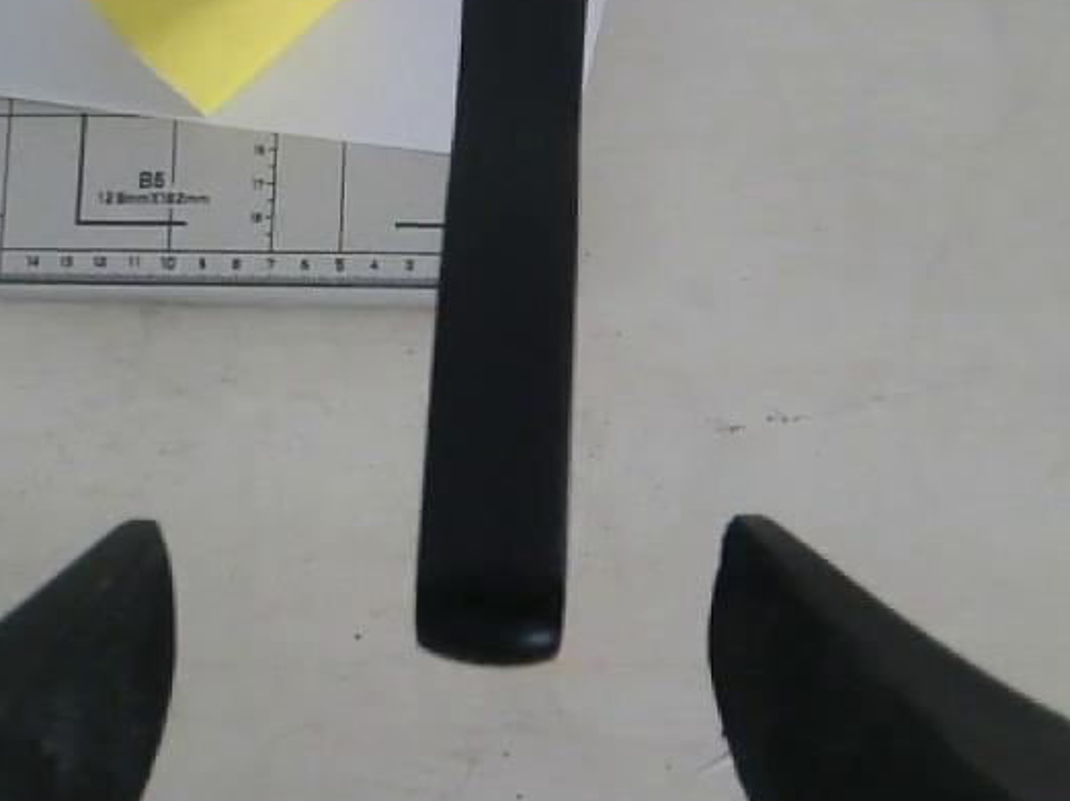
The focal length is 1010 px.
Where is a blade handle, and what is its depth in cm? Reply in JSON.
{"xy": [495, 531], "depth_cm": 12.2}
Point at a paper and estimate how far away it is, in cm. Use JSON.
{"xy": [11, 29], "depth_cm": 30.9}
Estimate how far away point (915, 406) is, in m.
0.305
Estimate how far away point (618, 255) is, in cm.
31.9
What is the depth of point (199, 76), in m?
0.274
